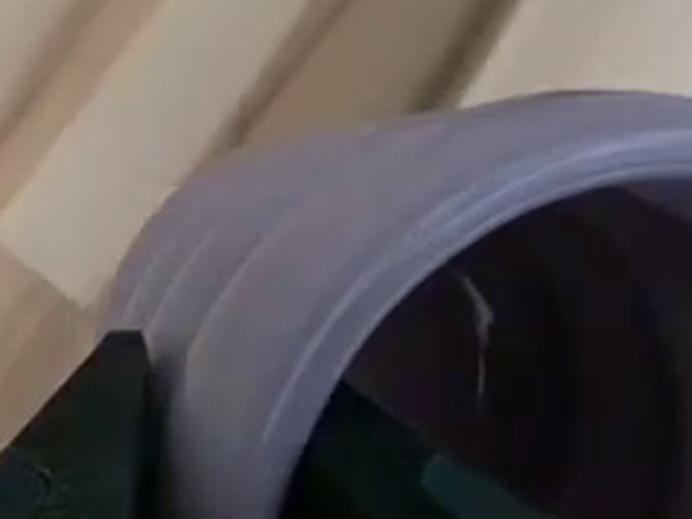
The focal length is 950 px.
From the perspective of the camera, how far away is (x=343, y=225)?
0.089m

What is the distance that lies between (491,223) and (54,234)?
23.2cm

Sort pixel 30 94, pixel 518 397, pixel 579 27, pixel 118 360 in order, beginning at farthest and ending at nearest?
pixel 579 27 > pixel 30 94 > pixel 518 397 > pixel 118 360

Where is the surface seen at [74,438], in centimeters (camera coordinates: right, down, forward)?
(-2.2, 1.5, 7.4)

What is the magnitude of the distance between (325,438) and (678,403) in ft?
0.271

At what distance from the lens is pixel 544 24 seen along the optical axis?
0.351 meters

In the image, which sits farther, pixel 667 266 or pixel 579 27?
pixel 579 27

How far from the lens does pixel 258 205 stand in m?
0.110

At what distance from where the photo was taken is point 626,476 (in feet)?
0.507

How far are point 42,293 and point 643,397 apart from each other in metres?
0.195

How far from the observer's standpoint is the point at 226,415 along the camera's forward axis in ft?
0.274

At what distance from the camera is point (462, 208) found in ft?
0.278

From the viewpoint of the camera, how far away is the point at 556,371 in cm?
16.0

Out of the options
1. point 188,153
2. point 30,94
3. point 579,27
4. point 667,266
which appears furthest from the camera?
point 579,27

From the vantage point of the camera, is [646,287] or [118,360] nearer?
[118,360]

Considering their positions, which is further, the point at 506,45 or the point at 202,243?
the point at 506,45

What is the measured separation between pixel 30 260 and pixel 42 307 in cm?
1.5

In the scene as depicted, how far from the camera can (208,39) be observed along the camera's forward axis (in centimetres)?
32.9

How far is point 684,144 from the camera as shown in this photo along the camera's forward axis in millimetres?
91

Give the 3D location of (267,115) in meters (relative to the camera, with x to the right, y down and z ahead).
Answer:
(-0.029, -0.052, 0.339)

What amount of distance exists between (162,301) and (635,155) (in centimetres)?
5.2

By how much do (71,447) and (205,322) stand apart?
24mm

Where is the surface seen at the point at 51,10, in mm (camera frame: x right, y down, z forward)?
(-97, -83, 298)
